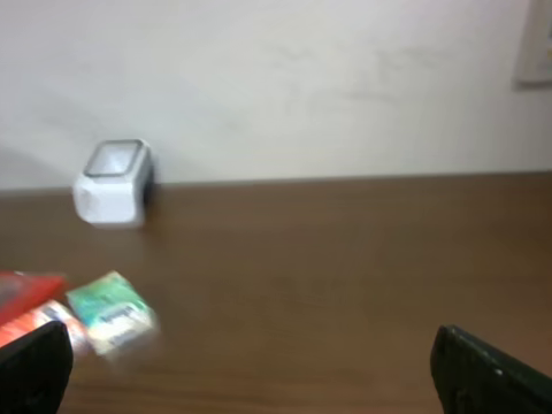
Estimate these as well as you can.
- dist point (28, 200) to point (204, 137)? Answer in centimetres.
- 32.5 centimetres
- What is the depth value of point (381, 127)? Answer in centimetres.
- 60.4 centimetres
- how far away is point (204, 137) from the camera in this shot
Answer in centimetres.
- 61.2 centimetres
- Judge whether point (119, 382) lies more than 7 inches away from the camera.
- yes
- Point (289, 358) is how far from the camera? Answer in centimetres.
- 30.7 centimetres
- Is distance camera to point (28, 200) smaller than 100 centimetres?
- yes
